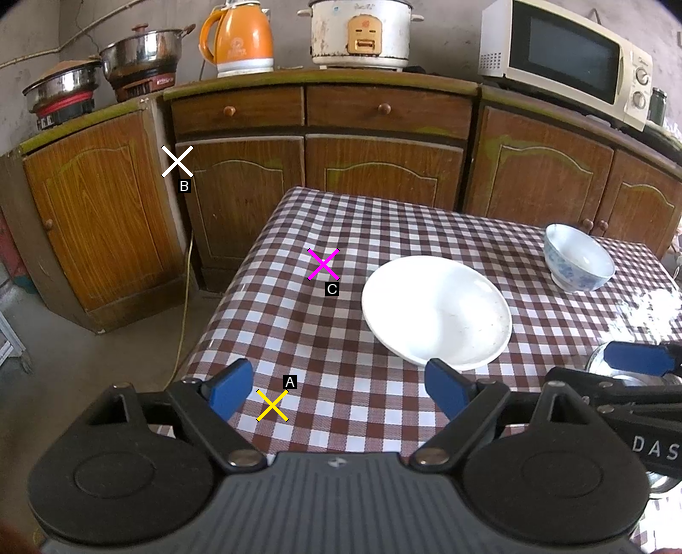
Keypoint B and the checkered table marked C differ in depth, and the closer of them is the checkered table marked C.
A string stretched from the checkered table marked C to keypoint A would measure 21.1 cm.
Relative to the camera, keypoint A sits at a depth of 26.1 cm.
